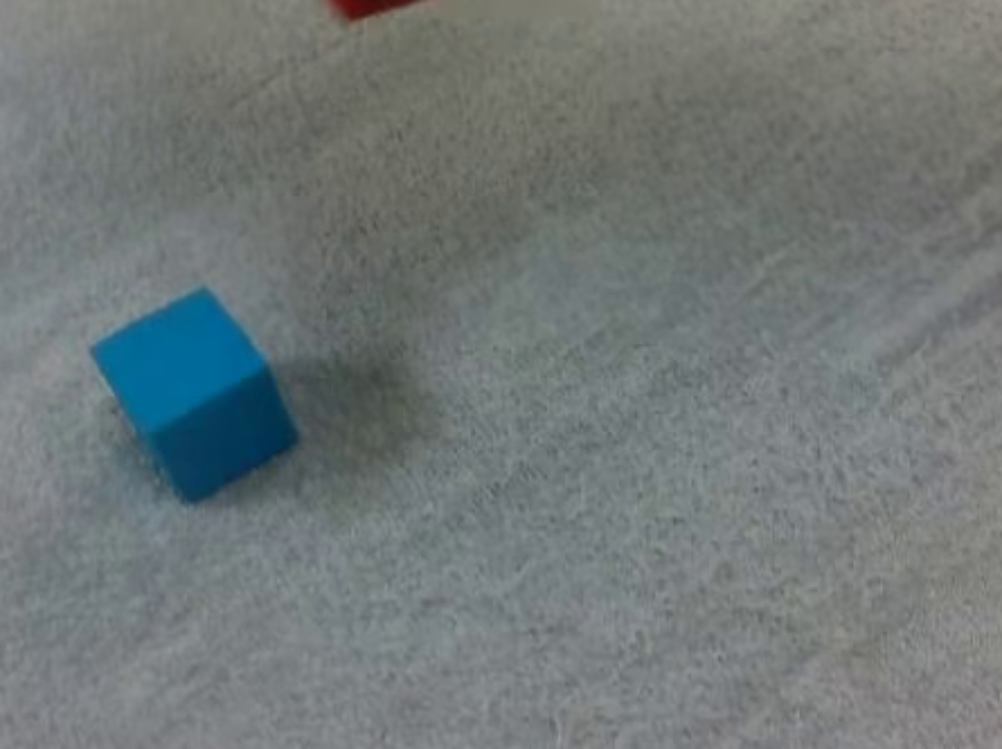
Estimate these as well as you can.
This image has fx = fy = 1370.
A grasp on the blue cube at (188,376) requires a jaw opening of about 3.9 cm.
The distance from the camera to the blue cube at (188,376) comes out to 39.2 cm.
